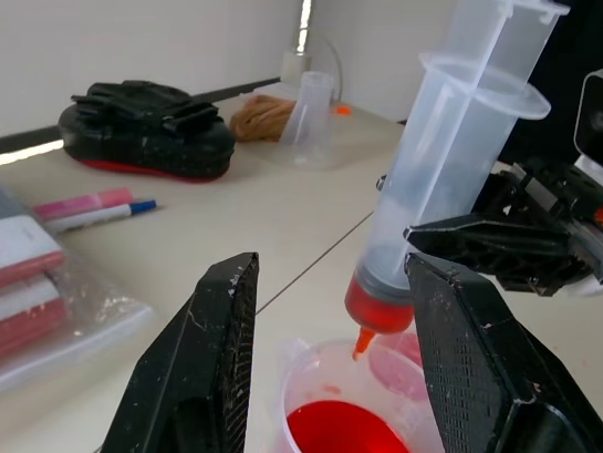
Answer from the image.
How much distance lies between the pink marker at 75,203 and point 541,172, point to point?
approximately 45.0 cm
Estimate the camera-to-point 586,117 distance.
approximately 20.0 cm
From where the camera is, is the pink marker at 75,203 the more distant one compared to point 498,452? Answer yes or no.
yes
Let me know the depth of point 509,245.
approximately 18.1 cm
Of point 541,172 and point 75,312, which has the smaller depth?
point 541,172
